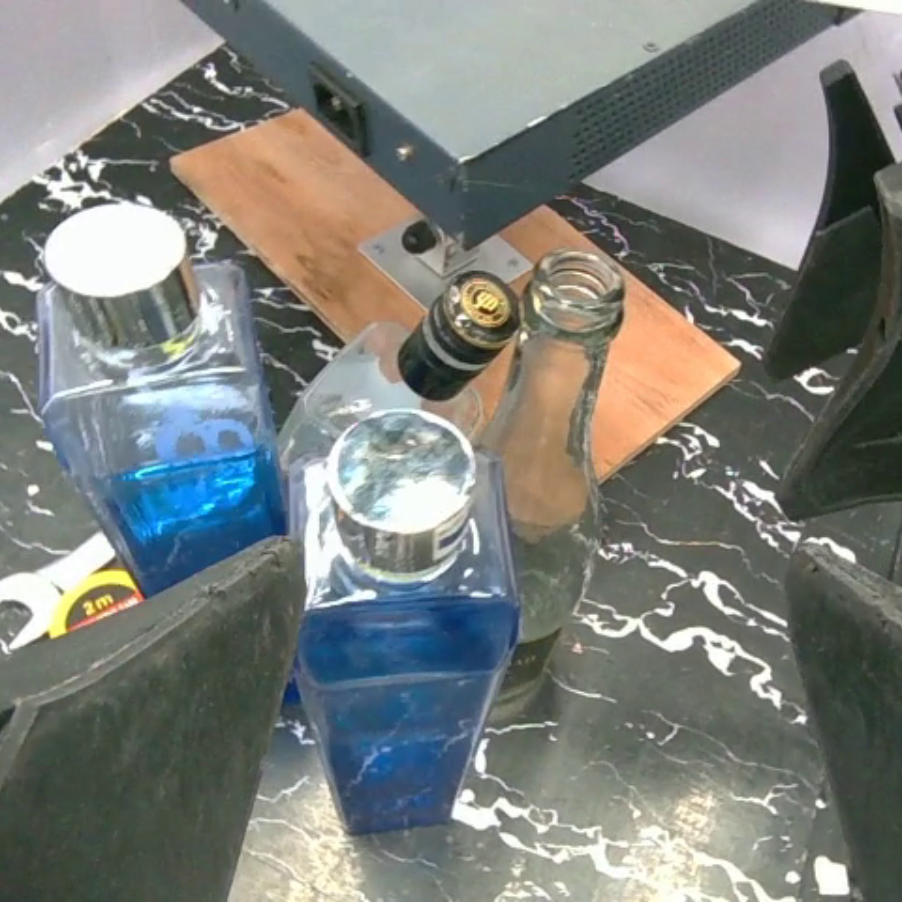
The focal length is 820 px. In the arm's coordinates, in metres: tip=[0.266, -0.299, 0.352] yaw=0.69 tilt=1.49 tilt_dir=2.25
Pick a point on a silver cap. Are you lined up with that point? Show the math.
Silver cap: pixel (404, 485)
Going straight down, the gripper lands at: (441, 856)
Offset right in the image ≈ -0.028 m
Offset up in the image ≈ 0.028 m
Image right, in the arm's axes = (cos(yaw), sin(yaw)) = (cos(0.69), sin(0.69)) = (0.771, 0.637)
Image up, in the arm's axes = (-sin(yaw), cos(yaw)) = (-0.637, 0.771)
Move = offset right × image right + offset up × image up = -0.028 × (0.771, 0.637) + 0.028 × (-0.637, 0.771) = (-0.039, 0.004) m
New position = tip + move = (0.266, -0.299) + (-0.039, 0.004) = (0.227, -0.295) m
Length of the move = √((-0.039)² + 0.004²) = 0.039 m
Lined up (within 0.02 m)? 0.039 ≥ 0.02, so no
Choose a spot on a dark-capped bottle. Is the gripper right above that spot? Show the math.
Dark-capped bottle: pixel (455, 327)
Going straight down, the gripper lands at: (441, 856)
Offset right in the image ≈ -0.020 m
Offset up in the image ≈ 0.119 m
Image right, in the arm's axes = (cos(yaw), sin(yaw)) = (cos(0.69), sin(0.69)) = (0.771, 0.637)
Image up, in the arm's axes = (-sin(yaw), cos(yaw)) = (-0.637, 0.771)
Move = offset right × image right + offset up × image up = -0.020 × (0.771, 0.637) + 0.119 × (-0.637, 0.771) = (-0.091, 0.079) m
New position = tip + move = (0.266, -0.299) + (-0.091, 0.079) = (0.175, -0.220) m
Length of the move = √((-0.091)² + 0.079²) = 0.121 m
Lined up (within 0.02 m)? 0.121 ≥ 0.02, so no
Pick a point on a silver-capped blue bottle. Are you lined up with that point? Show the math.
Silver-capped blue bottle: pixel (404, 649)
Going straight down, the gripper lands at: (441, 856)
Offset right in the image ≈ -0.024 m
Offset up in the image ≈ 0.010 m
Image right, in the arm's axes = (cos(yaw), sin(yaw)) = (cos(0.69), sin(0.69)) = (0.771, 0.637)
Image up, in the arm's axes = (-sin(yaw), cos(yaw)) = (-0.637, 0.771)
Move = offset right × image right + offset up × image up = -0.024 × (0.771, 0.637) + 0.010 × (-0.637, 0.771) = (-0.025, -0.008) m
New position = tip + move = (0.266, -0.299) + (-0.025, -0.008) = (0.241, -0.307) m
Length of the move = √((-0.025)² + (-0.008)²) = 0.026 m
Lined up (within 0.02 m)? 0.026 ≥ 0.02, so no
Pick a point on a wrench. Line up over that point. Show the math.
Wrench: pixel (10, 596)
Going straight down, the gripper lands at: (441, 856)
Offset right in the image ≈ -0.251 m
Offset up in the image ≈ 0.122 m
Image right, in the arm's axes = (cos(yaw), sin(yaw)) = (cos(0.69), sin(0.69)) = (0.771, 0.637)
Image up, in the arm's axes = (-sin(yaw), cos(yaw)) = (-0.637, 0.771)
Move = offset right × image right + offset up × image up = -0.251 × (0.771, 0.637) + 0.122 × (-0.637, 0.771) = (-0.271, -0.066) m
New position = tip + move = (0.266, -0.299) + (-0.271, -0.066) = (-0.005, -0.365) m
Length of the move = √((-0.271)² + (-0.066)²) = 0.279 m
Lined up to begin with (within 0.02 m)? 0.279 ≥ 0.02, so no
